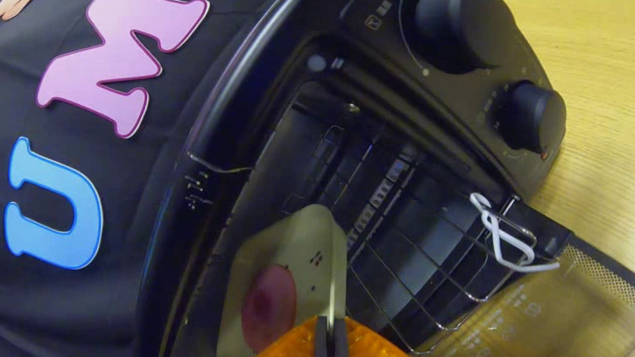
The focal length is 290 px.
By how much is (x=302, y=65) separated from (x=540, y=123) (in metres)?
0.10

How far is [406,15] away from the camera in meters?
0.07

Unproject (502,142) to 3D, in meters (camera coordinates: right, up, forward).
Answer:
(0.081, 0.020, 0.109)

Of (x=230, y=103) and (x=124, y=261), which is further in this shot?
(x=124, y=261)

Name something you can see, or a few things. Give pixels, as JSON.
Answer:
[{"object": "glass door", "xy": [550, 333]}, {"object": "toaster oven", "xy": [364, 167]}, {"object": "wire rack", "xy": [425, 264]}, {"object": "pale plate", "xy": [294, 246]}]

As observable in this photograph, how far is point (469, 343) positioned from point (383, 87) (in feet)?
0.60

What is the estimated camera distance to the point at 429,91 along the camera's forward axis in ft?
0.28

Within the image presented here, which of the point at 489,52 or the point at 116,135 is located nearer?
the point at 489,52

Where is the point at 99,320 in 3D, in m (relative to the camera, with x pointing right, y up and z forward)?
(-0.618, -0.426, 0.530)

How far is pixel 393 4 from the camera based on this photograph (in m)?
0.07

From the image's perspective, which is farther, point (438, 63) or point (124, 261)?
point (124, 261)

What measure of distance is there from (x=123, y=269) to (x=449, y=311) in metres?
0.70

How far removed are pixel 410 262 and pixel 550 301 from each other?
0.11 meters

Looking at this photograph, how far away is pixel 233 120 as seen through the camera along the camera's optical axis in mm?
70

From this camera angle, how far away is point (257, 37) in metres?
0.07

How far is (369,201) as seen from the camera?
0.810 feet

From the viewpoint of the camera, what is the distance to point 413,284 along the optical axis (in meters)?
0.18

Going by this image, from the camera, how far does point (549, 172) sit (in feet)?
0.50
